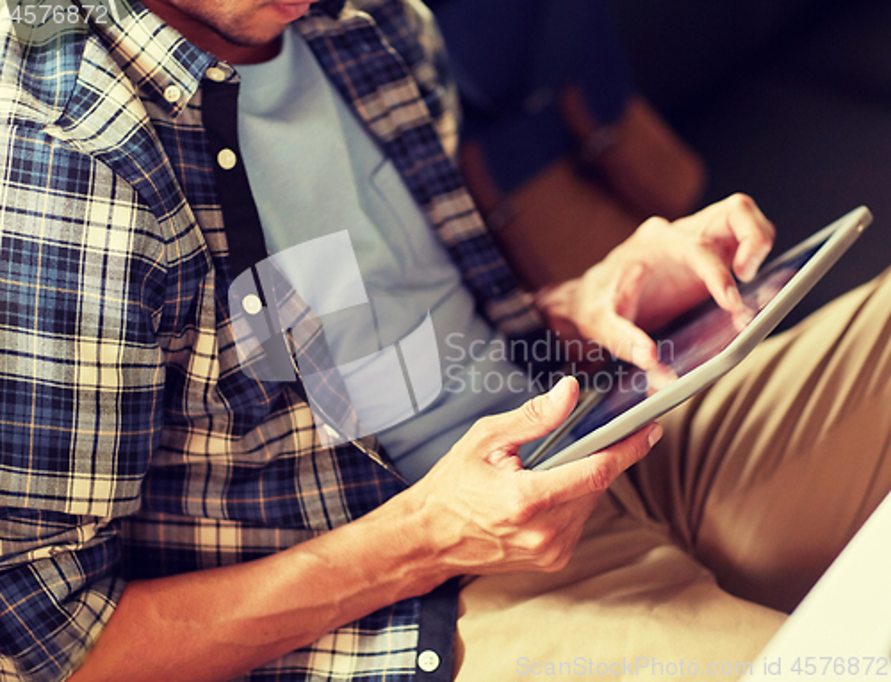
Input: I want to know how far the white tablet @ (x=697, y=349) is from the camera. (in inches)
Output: around 21.5 inches
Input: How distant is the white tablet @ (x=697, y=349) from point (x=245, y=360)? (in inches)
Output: around 9.9 inches
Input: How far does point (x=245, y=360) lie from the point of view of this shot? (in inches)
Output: around 22.4 inches
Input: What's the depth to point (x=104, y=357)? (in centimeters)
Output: around 51.2 centimeters
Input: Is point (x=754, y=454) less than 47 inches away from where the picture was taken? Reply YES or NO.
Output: YES
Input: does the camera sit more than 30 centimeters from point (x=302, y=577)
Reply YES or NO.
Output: YES
